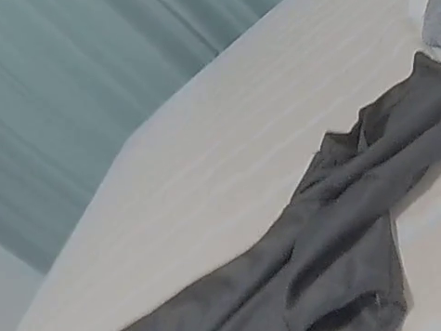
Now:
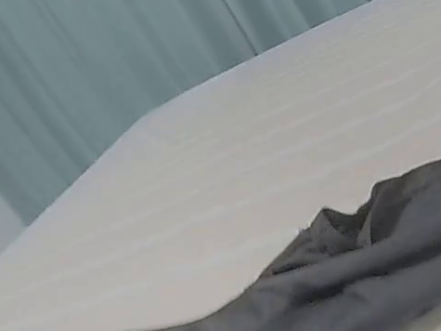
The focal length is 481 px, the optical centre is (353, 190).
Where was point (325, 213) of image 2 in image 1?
[329, 136]
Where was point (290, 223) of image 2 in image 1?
[302, 158]
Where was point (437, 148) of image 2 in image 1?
[400, 73]
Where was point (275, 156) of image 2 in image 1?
[270, 124]
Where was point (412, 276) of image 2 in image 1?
[403, 155]
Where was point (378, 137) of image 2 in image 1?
[352, 82]
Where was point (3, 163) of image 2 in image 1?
[2, 225]
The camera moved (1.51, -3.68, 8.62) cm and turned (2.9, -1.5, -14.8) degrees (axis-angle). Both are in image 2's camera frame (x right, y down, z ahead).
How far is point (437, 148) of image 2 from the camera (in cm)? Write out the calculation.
Same point in image 1: (400, 73)
Lens distortion: small
Corrected for the turn = (400, 73) rotated by (-2.9, 1.5, 14.8) degrees = (437, 115)
Disparity in y = 115 − 148 = -33 px
Pixels from centre = 115 − 190 = -75 px
Depth = (focal length × move down − pixels from centre × move ahead) / disparity = (481 × (-3.68) − (-75) × 8.62) / (-33) = (-1770.08 − (-646.5)) / (-33) = -1123.58 / (-33) = 34.0 cm
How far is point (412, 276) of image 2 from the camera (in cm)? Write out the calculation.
Same point in image 1: (403, 155)
Lens distortion: small
Corrected for the turn = (403, 155) rotated by (-2.9, 1.5, 14.8) degrees = (420, 195)
Disparity in y = 195 − 276 = -81 px
Pixels from centre = 195 − 190 = 5 px
Depth = (focal length × move down − pixels from centre × move ahead) / disparity = (481 × (-3.68) − 5 × 8.62) / (-81) = (-1770.08 − 43.1) / (-81) = -1813.18 / (-81) = 22.4 cm
